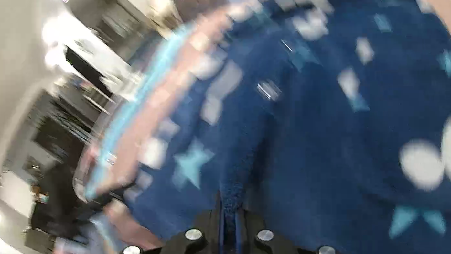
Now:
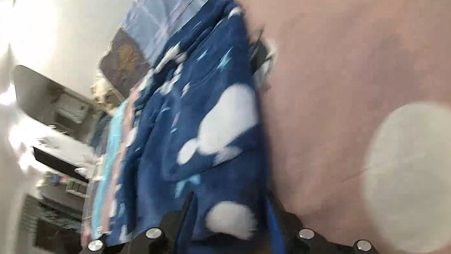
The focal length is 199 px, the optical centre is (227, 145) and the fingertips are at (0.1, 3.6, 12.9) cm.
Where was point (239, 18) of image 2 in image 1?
[436, 18]
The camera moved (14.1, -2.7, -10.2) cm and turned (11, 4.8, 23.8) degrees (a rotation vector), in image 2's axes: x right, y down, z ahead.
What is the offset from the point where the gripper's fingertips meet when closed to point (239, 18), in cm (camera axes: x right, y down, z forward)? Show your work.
In image 1: (436, 18)
Lens distortion: too large to triangulate
Depth ≈ 26.3 cm
Right of the camera ≈ 1.8 cm
Down from the camera ≈ -19.7 cm
Offset = (right, down, depth) - fingertips = (1.8, -19.7, 26.3) - (0.1, 3.6, 12.9) = (1.7, -23.3, 13.4) cm
Between the fingers? no
